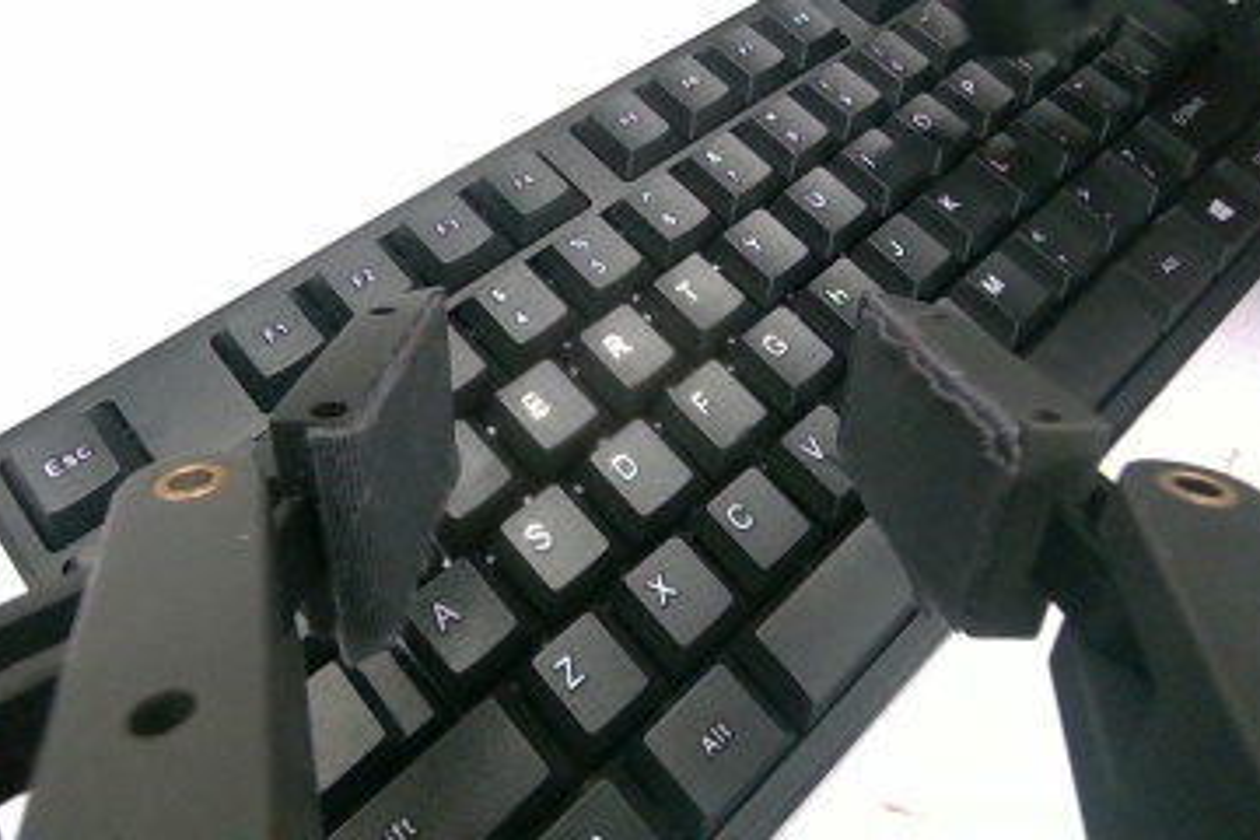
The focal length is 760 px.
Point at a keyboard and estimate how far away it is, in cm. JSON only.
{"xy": [1069, 187], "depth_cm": 16.6}
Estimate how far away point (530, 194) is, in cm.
15.1
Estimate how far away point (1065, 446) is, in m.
0.07
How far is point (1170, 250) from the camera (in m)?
0.16
